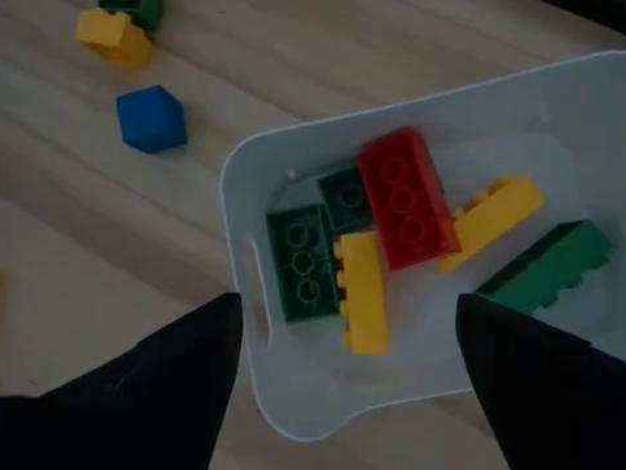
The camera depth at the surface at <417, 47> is 10.5 inches.
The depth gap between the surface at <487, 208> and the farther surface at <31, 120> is 3.1 inches.
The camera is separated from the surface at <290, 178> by 9.9 inches.
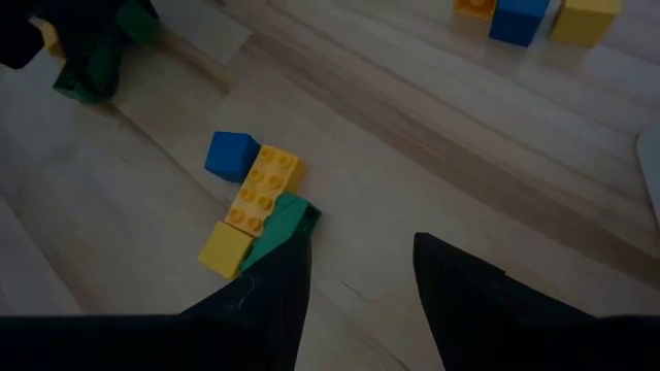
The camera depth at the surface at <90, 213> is 11.6 inches.
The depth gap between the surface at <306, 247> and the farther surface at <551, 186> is 4.6 inches.
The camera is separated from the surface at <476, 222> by 8.5 inches.
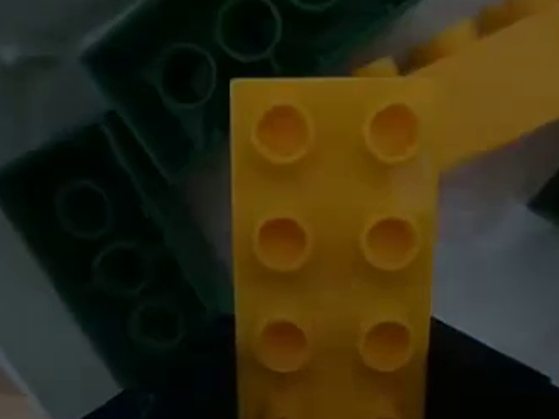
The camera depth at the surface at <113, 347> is 5.1 inches.
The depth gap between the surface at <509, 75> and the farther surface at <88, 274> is 1.2 inches.
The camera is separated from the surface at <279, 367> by 3.4 inches.
